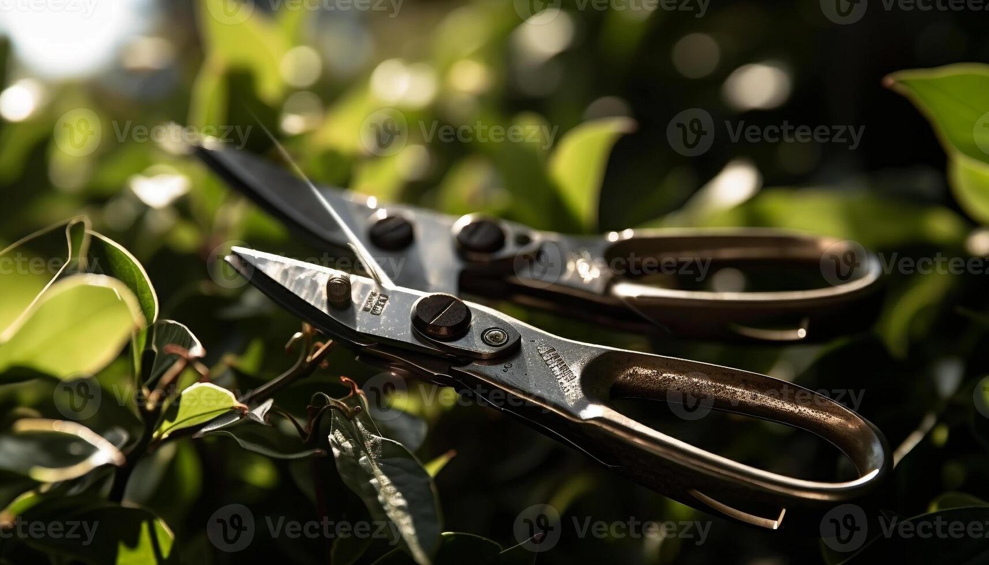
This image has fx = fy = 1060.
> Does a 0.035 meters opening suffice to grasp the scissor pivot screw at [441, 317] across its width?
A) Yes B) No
A
